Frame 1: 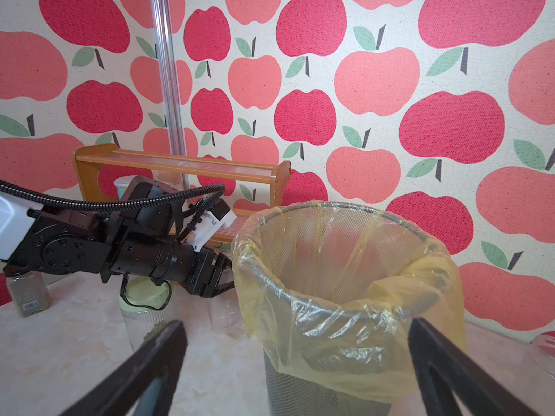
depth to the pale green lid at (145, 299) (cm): 39.3
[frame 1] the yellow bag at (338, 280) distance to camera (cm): 41.4
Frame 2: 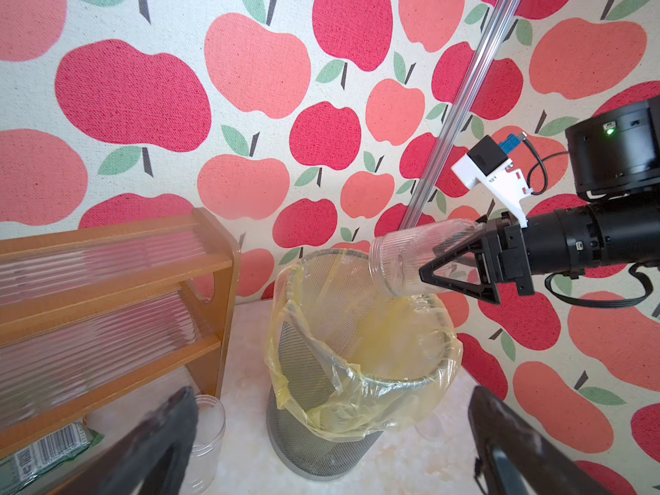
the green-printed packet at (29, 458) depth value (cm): 33.4
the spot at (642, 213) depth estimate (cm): 20.1
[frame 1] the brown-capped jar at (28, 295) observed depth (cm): 53.5
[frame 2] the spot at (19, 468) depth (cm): 32.8
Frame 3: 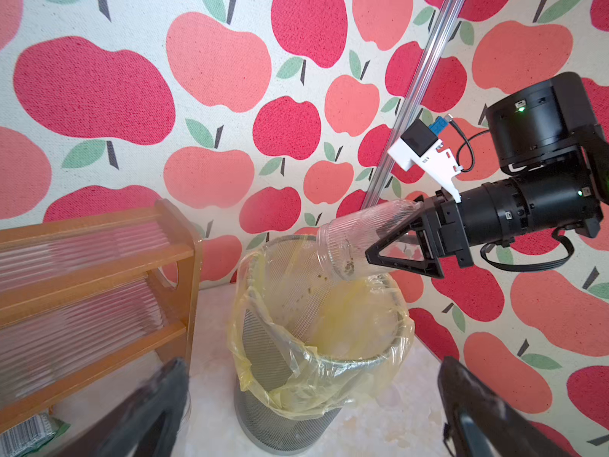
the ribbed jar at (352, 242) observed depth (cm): 30.6
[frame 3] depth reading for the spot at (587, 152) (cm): 18.6
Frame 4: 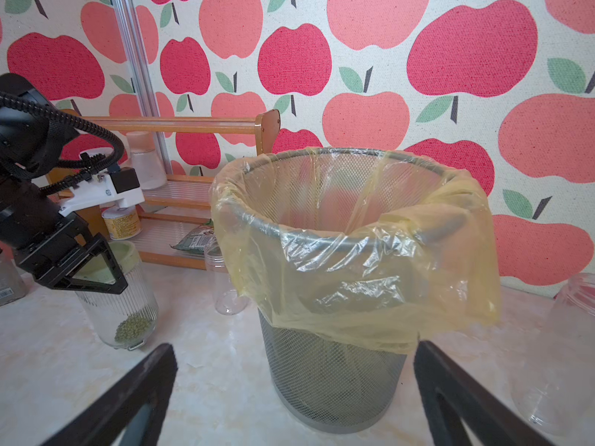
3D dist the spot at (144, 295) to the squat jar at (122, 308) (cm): 2.9
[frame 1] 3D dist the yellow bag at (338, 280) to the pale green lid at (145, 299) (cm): 32.2
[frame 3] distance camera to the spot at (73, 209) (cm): 43.9
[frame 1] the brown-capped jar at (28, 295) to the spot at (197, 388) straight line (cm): 42.4
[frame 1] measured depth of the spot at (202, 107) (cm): 81.0
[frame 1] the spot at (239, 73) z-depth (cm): 70.0
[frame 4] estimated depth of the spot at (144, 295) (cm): 35.6
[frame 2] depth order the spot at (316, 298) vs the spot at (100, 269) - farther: spot at (316, 298)
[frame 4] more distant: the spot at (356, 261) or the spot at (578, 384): spot at (578, 384)
